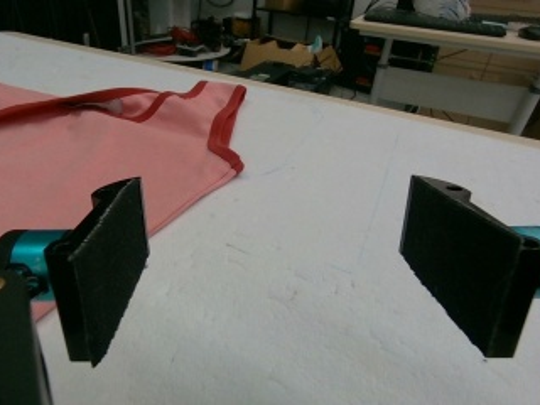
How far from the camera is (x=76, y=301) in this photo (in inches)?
2.52

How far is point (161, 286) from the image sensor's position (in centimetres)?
16.6

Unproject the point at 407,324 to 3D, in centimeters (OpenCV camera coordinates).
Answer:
(5.9, 5.3, 16.4)

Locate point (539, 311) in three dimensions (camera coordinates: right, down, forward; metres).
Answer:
(0.124, 0.051, 0.181)

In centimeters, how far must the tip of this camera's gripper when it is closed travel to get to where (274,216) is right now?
10.8

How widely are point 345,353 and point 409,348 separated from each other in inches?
1.08

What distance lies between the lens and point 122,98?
31.2 centimetres

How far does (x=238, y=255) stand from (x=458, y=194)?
0.390 feet

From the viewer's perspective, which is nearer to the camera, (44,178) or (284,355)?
(284,355)

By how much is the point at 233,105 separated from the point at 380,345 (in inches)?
10.22

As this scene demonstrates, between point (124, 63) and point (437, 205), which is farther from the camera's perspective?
point (124, 63)

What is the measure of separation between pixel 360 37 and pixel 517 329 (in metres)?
2.71

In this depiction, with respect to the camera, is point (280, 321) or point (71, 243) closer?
point (71, 243)

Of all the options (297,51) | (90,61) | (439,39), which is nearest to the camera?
(90,61)

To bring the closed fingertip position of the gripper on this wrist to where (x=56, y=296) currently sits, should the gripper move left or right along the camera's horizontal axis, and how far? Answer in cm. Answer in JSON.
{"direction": "left", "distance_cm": 3.8}

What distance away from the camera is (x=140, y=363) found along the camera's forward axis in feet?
0.44

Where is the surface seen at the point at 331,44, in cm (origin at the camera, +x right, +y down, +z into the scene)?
(42.8, -111.4, 262.9)

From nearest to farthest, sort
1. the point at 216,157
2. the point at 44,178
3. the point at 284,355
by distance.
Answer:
the point at 284,355 < the point at 44,178 < the point at 216,157

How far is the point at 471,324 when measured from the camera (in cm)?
8.4

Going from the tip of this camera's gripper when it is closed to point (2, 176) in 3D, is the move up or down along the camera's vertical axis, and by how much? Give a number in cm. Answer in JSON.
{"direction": "up", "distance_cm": 2.3}

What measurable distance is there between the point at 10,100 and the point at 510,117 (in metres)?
1.78

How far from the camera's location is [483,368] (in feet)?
0.49

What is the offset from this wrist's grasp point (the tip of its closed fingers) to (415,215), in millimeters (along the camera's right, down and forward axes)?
(41, -3, -10)

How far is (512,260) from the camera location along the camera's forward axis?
73 mm

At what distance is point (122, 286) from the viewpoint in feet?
0.27

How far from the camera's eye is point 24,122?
0.28 metres

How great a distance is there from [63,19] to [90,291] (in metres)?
2.37
